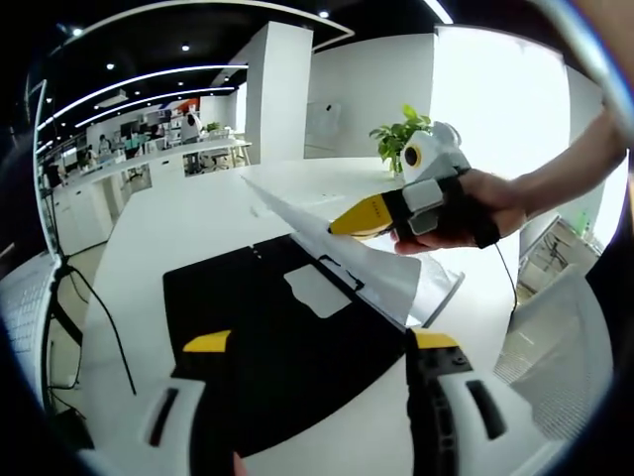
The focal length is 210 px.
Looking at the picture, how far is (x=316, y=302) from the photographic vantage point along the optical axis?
285 millimetres

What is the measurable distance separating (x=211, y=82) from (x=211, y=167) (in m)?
4.02

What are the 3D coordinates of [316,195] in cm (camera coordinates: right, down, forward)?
(-1.0, -13.3, 65.9)

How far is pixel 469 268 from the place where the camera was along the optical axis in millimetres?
372

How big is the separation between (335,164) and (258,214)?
2.500 feet

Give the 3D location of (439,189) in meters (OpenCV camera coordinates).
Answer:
(0.098, -0.039, 0.148)

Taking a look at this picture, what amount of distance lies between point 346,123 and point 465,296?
3.30 metres

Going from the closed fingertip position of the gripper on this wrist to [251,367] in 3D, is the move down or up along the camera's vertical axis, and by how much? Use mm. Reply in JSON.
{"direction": "down", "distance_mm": 87}

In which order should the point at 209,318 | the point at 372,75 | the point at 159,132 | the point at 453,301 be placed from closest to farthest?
the point at 209,318 → the point at 453,301 → the point at 372,75 → the point at 159,132

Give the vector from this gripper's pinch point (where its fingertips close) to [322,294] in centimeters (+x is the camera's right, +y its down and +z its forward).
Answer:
(0.0, 2.4, 18.5)

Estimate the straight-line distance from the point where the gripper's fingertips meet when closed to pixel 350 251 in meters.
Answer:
0.07

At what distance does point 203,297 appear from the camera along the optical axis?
0.27 meters

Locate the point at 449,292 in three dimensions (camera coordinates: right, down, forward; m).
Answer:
(0.223, 0.094, 0.302)

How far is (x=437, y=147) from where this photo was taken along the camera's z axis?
0.585 feet

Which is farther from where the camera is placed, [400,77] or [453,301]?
[400,77]

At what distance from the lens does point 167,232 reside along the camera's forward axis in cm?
41.9

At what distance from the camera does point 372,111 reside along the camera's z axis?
8.394ft

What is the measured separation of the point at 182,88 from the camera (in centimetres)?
434.2

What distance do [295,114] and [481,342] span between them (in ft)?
10.39

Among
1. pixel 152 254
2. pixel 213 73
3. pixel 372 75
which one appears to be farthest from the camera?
pixel 213 73

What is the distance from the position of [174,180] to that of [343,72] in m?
3.25

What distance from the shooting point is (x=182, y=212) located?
0.51m

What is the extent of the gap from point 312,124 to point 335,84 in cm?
84.8

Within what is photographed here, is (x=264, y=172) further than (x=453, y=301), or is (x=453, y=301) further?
(x=264, y=172)

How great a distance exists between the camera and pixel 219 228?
450 mm

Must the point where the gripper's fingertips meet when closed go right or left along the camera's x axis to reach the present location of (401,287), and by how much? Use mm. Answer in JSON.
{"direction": "right", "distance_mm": 57}

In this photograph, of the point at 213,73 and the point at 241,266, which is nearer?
the point at 241,266
